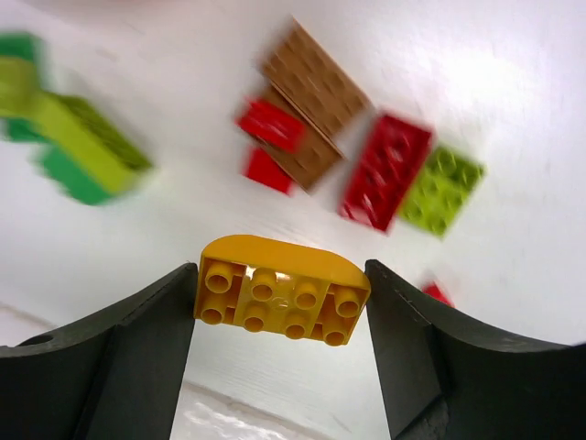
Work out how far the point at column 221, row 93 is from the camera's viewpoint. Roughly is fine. 22 centimetres
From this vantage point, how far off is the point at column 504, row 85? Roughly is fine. 20 centimetres
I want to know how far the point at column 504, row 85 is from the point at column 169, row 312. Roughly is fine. 21 centimetres
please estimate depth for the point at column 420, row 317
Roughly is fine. 9 centimetres
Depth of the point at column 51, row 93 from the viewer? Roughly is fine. 20 centimetres
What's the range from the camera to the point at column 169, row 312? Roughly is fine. 11 centimetres
